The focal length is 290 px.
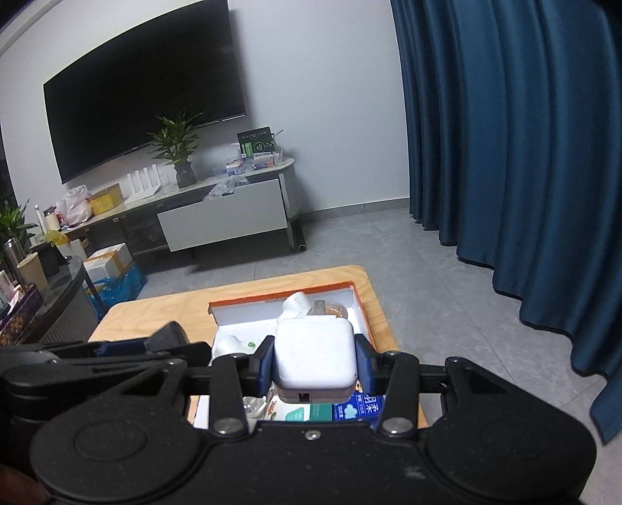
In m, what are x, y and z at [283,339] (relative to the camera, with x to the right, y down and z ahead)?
(-0.012, 0.028, 0.119)

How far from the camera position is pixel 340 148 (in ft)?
5.227

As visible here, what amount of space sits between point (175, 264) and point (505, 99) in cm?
180.4

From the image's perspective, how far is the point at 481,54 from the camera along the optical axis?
2.230 ft

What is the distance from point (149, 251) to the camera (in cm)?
140.5

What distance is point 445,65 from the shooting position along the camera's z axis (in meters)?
0.886

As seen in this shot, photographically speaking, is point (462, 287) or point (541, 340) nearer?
point (541, 340)

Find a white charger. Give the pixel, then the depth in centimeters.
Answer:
(315, 354), 11.4 centimeters

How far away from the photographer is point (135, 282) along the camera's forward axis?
135.0 centimetres

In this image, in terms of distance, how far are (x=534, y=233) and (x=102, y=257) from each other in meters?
1.891

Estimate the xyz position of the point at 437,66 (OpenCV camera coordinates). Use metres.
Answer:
(0.530, -0.870, 0.911)

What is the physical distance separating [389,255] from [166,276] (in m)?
1.182

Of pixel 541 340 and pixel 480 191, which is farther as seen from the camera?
pixel 480 191

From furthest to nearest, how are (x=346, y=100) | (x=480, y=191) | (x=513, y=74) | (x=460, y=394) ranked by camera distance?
(x=346, y=100) > (x=480, y=191) > (x=513, y=74) > (x=460, y=394)

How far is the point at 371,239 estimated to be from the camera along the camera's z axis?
1.489 metres

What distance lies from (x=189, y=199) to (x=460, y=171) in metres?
1.287

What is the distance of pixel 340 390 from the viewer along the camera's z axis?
0.350 ft

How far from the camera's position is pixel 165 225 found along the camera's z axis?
1233mm
